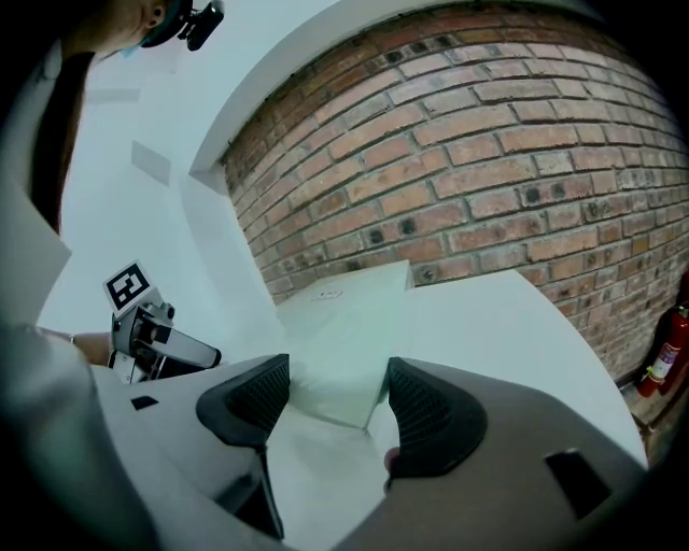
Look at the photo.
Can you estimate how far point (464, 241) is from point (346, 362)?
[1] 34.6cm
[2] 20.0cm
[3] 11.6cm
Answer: [1] 34.6cm
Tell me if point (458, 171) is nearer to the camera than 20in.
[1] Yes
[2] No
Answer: [1] Yes
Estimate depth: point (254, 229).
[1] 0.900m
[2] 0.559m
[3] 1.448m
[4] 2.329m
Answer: [2] 0.559m
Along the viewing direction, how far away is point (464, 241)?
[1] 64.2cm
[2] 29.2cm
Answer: [2] 29.2cm
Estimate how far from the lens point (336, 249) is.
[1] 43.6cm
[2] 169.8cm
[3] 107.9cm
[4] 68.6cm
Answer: [1] 43.6cm
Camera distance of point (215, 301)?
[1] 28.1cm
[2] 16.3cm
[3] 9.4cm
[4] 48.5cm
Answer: [4] 48.5cm
